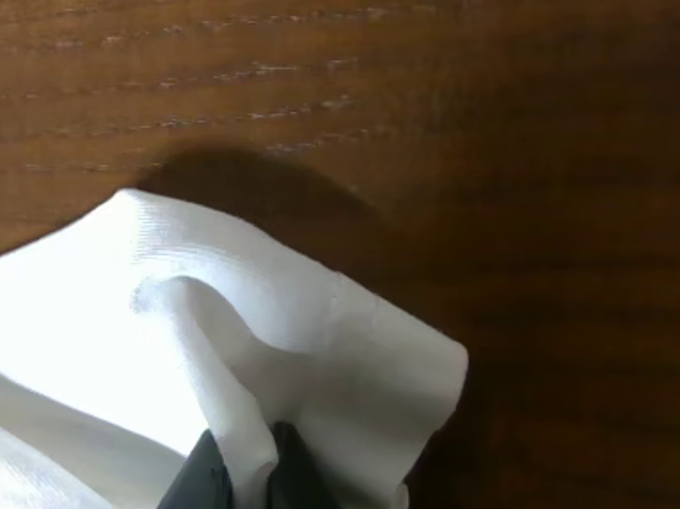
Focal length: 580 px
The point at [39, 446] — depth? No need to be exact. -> 0.10 m.
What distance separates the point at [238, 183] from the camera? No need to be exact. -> 0.09 m.
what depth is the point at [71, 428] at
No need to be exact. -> 0.10 m.
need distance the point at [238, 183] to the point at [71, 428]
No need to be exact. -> 0.06 m.
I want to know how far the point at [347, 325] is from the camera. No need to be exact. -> 0.09 m.
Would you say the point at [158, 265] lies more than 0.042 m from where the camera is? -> Yes.
